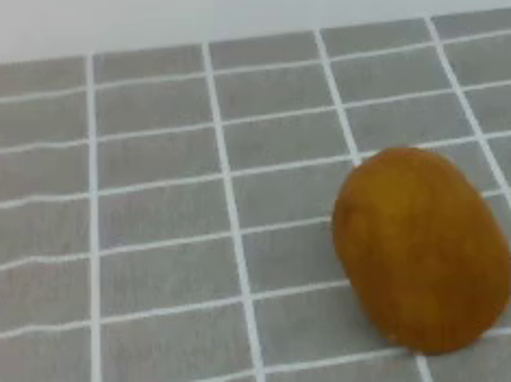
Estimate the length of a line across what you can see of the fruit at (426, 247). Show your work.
True size ~ 5.0 cm
Edge pixels: (350, 286), (492, 215)
Size in pixels = sqrt((492 - 350)**2 + (286 - 215)**2) = 159 px
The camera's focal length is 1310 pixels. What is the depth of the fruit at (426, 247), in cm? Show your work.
Distance = focal length * true size / size in pixels = 1310 * 5.0 / 159 = 41.2 cm
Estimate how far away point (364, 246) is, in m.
0.406
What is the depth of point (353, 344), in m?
0.426
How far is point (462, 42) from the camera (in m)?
0.582
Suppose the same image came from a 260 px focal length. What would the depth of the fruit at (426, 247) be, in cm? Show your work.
Distance = focal length * true size / size in pixels = 260 * 5.0 / 159 = 8.2 cm
